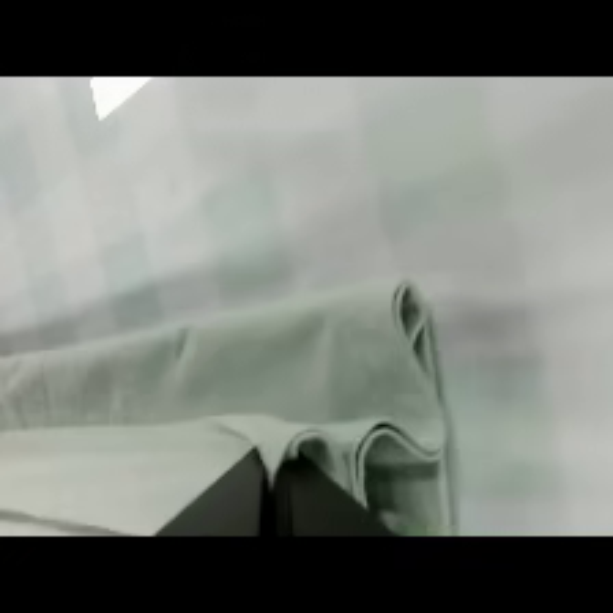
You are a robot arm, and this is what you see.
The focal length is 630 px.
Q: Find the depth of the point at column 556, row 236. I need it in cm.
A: ~16.2 cm
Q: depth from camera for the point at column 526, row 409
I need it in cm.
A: ~17.6 cm
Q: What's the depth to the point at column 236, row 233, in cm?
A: ~24.0 cm
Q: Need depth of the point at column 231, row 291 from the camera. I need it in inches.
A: ~9.8 in
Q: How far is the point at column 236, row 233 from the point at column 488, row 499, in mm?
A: ~129 mm
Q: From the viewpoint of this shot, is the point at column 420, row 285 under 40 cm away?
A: yep
